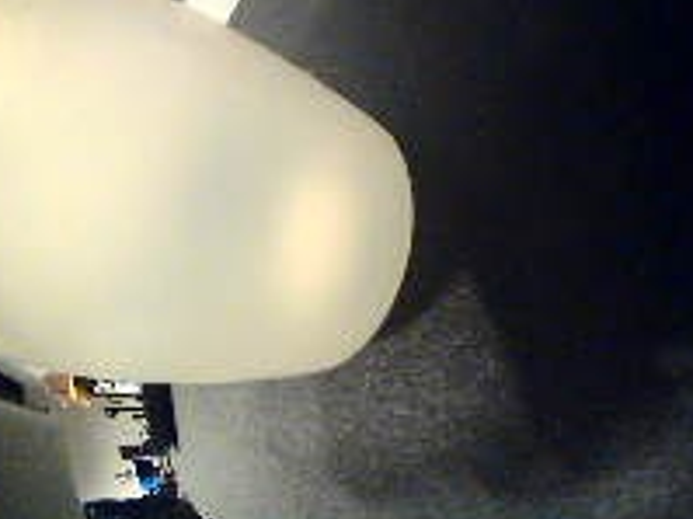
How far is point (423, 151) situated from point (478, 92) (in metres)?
0.022

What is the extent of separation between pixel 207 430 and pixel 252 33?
391 millimetres

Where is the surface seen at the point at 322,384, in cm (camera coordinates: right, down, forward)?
(-0.8, 4.4, 8.9)

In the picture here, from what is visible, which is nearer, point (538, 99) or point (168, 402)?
point (538, 99)

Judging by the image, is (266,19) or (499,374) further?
(266,19)

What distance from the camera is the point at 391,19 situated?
78 mm

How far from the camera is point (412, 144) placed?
0.233ft

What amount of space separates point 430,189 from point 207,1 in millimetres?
702

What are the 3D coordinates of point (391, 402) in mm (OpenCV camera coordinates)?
(12, 39, 68)

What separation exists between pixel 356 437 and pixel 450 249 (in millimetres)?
63

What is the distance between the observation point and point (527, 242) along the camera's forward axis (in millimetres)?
49

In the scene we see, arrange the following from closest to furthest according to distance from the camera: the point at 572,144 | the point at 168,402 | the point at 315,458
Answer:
1. the point at 572,144
2. the point at 315,458
3. the point at 168,402

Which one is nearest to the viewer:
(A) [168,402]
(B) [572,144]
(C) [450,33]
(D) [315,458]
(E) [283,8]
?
(B) [572,144]

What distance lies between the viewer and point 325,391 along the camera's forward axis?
0.087 metres

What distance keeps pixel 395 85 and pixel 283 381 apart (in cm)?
12.1

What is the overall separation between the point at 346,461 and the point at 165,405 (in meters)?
0.509

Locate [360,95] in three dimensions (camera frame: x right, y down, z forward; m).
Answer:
(0.006, -0.061, 0.088)

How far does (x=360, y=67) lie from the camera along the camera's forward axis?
89 mm

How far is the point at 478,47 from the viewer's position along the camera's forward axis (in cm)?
5.5

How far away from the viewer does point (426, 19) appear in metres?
0.067

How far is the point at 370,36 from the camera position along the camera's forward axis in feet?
0.282

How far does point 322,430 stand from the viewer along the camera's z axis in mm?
86

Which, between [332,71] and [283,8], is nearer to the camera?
[332,71]
